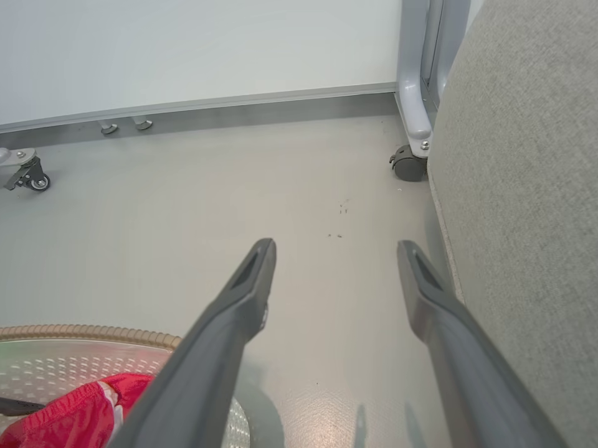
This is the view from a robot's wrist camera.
Q1. Tell me: the surface at (99, 251) or the cut-off seat seen at (580, 217), which is nearer the camera?
A1. the cut-off seat seen at (580, 217)

Q2. How much distance separates the camera from the surface at (323, 334)?
A2. 14.7 in

